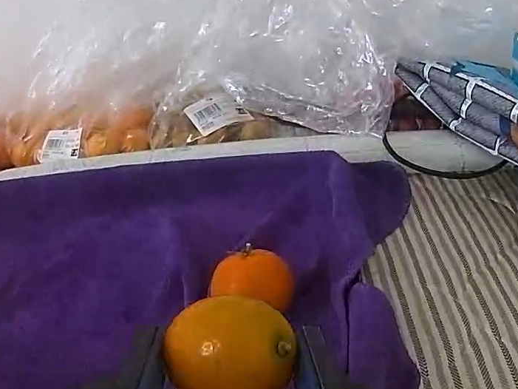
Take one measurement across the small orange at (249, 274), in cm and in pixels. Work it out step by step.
Real size ≈ 4.0 cm
Opposite edges: (216, 267), (294, 284)
Size in the image = √((294 - 216)² + (284 - 267)²) = 80 px
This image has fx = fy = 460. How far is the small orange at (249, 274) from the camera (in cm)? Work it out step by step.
Distance = focal length × real size / size in the image = 460 × 4.0 / 80 = 23.0 cm
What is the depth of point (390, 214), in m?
0.293
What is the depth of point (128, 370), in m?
0.096
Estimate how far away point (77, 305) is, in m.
0.269
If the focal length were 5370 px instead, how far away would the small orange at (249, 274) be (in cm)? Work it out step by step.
Distance = focal length × real size / size in the image = 5370 × 4.0 / 80 = 268.5 cm
